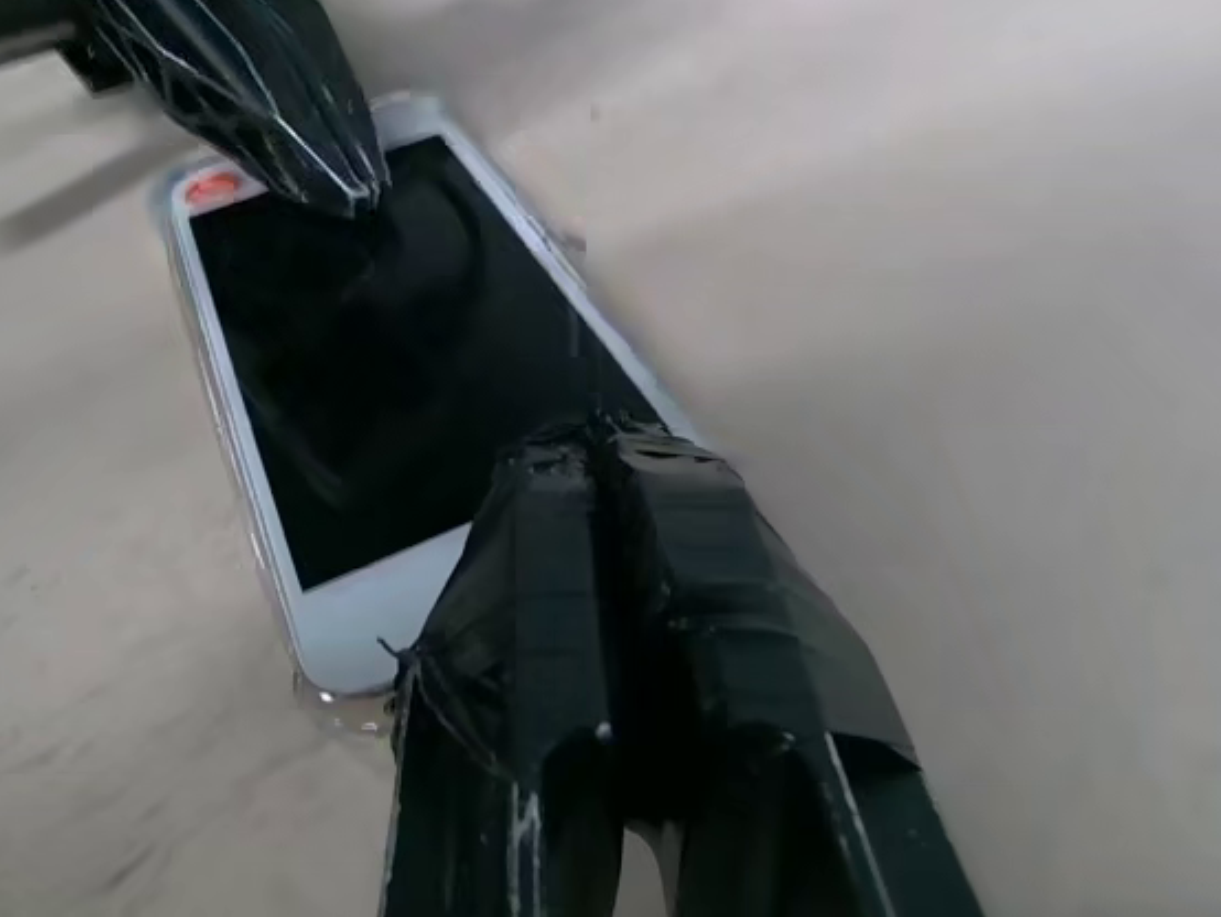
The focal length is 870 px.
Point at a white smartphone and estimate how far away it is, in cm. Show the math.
Pixel: (362, 305)
Endpoints: (232, 466), (548, 233)
Apparent size = sqrt((548 - 232)^2 + (466 - 233)^2) = 393 px
True size ≈ 6.0 cm
Depth = focal length * true size / apparent size = 870 * 6.0 / 393 = 13.3 cm
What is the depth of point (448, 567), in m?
0.104
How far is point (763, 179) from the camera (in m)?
0.144
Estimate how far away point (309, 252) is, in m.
0.139
